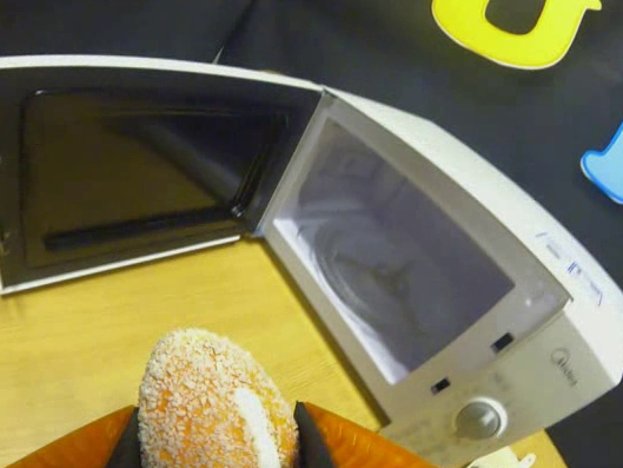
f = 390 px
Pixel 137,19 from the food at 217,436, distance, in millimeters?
1166 millimeters
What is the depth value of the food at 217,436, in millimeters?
102 millimeters
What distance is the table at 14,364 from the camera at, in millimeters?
225 millimeters
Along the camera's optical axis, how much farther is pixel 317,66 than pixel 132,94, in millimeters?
564 millimeters
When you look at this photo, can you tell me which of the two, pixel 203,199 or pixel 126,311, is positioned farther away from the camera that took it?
pixel 203,199
